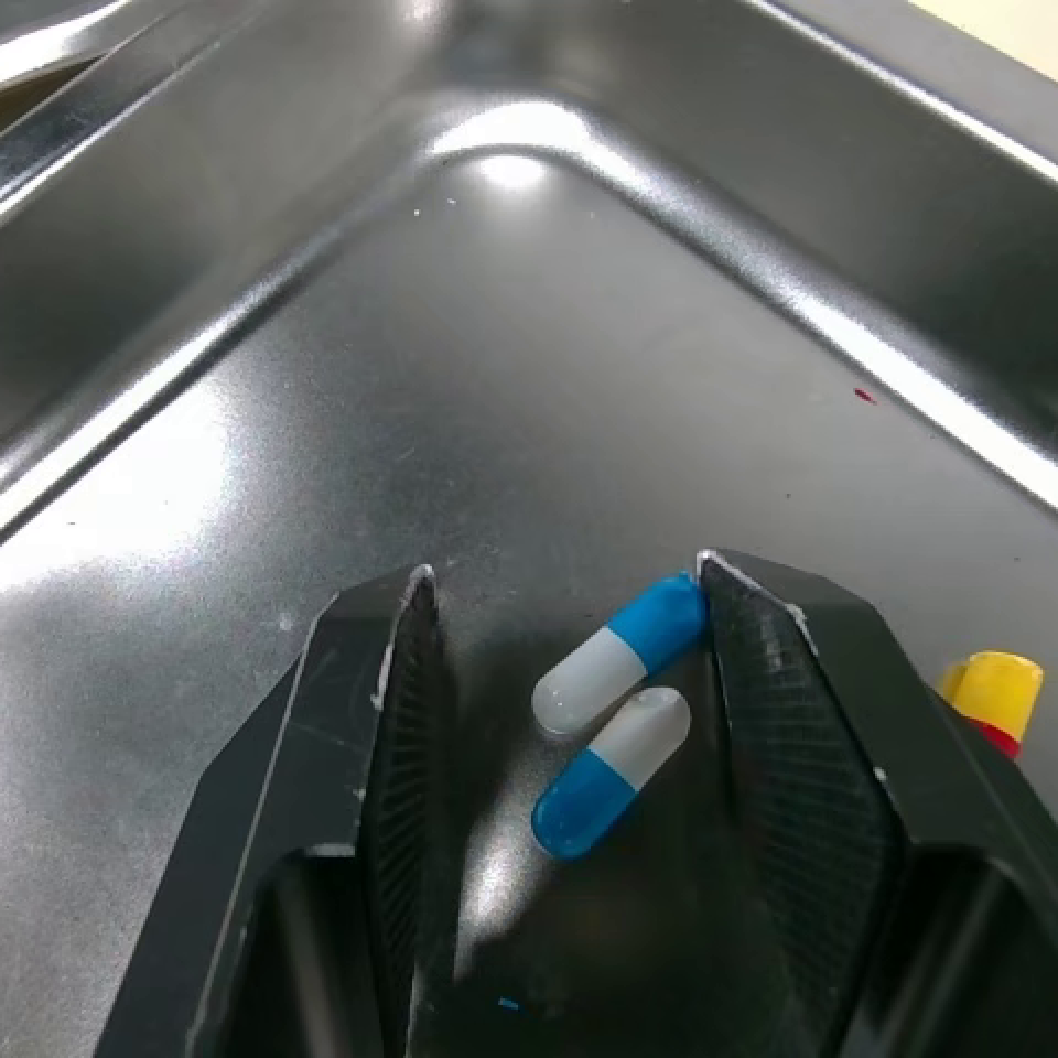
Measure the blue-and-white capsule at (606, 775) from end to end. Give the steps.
Physical span ≈ 2.3 cm
Opposite edges: (543, 848), (678, 694)
Span in the image = sqrt((678 - 543)^2 + (848 - 694)^2) = 205 px
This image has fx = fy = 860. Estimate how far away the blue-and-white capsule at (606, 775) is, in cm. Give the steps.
Depth = focal length * physical span / span in the image = 860 * 2.3 / 205 = 9.6 cm
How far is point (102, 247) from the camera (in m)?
0.11
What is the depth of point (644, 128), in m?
0.12
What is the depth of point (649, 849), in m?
0.09
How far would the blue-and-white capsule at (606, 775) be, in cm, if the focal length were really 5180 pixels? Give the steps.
Depth = focal length * physical span / span in the image = 5180 * 2.3 / 205 = 58.1 cm
